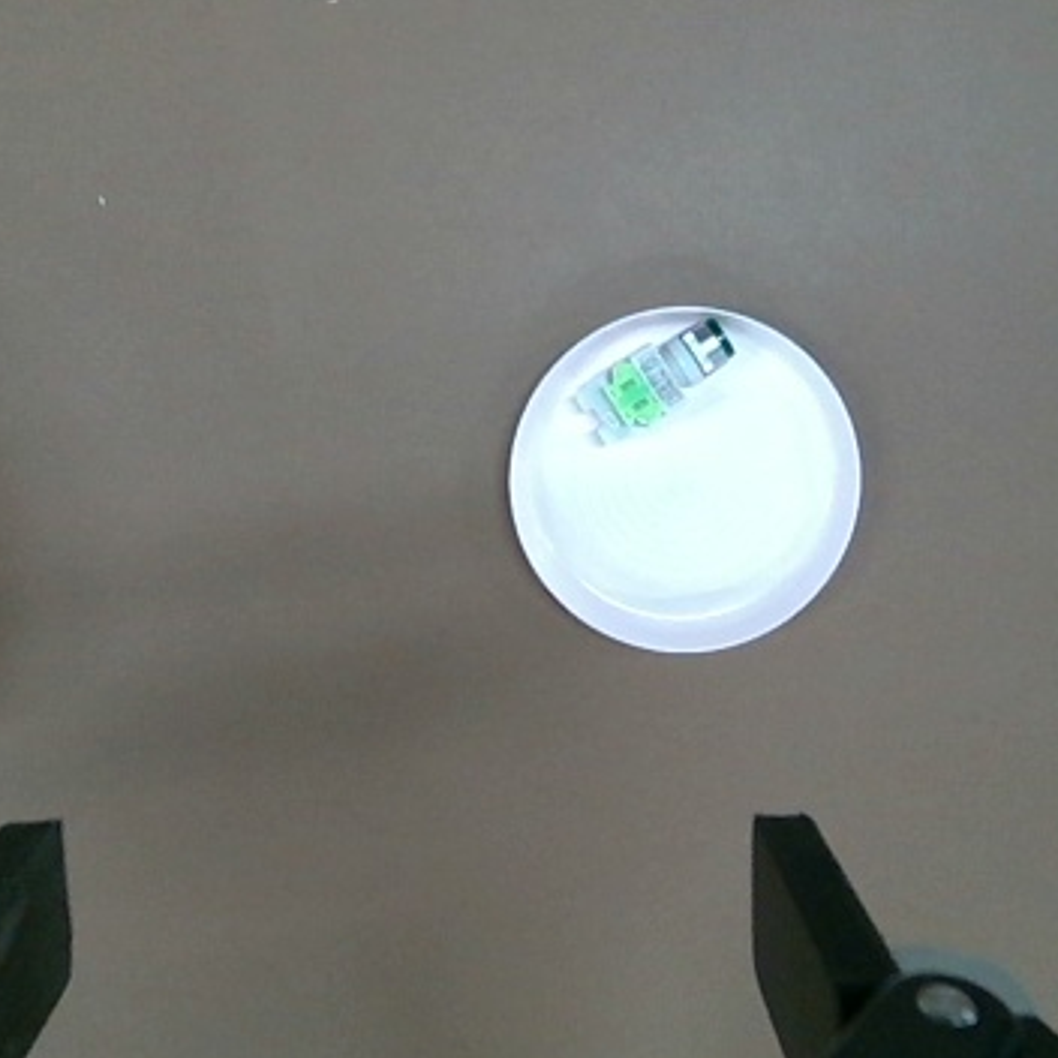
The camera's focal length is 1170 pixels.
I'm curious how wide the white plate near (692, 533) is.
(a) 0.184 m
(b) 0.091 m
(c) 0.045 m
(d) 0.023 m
a
